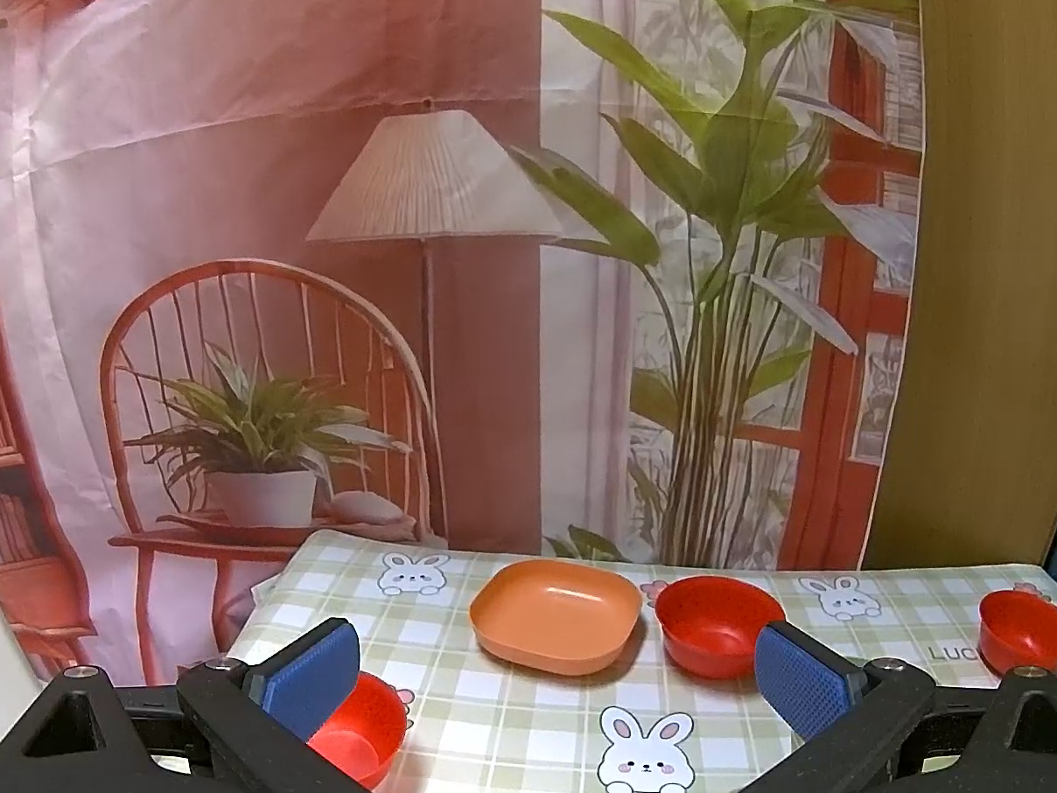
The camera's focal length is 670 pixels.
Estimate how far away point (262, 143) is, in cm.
50.5
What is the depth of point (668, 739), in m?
0.459
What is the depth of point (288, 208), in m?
0.538
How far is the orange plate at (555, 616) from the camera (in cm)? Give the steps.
Real size ≈ 14.1 cm
Edge pixels: (476, 595), (630, 634)
Size in pixels = sqrt((630 - 476)^2 + (634 - 595)^2) = 159 px
Depth = focal length * real size / size in pixels = 670 * 14.1 / 159 = 59.4 cm
